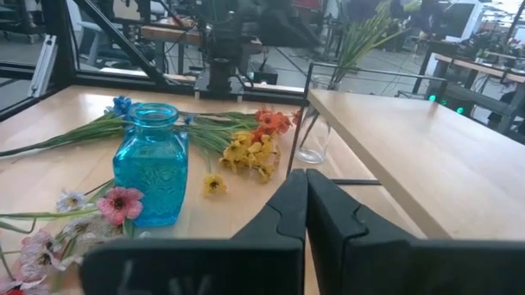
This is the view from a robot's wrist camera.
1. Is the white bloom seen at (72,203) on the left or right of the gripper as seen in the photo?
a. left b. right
a. left
